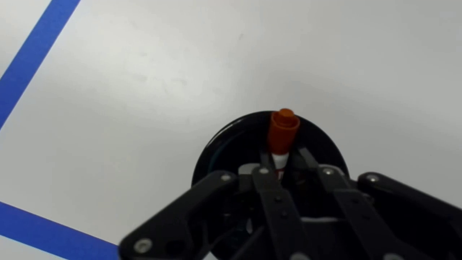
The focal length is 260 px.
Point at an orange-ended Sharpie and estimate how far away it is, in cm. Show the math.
Position in the image: (282, 138)
Endpoints: (267, 138), (291, 146)
Size in pixels = √((291 - 267)² + (146 - 138)²) = 25 px
Physical size ≈ 1.5 cm
Depth = focal length · physical size / size in pixels = 260 · 1.5 / 25 = 15.6 cm
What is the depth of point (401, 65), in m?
0.295
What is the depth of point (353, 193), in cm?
10.2
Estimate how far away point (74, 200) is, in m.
0.235
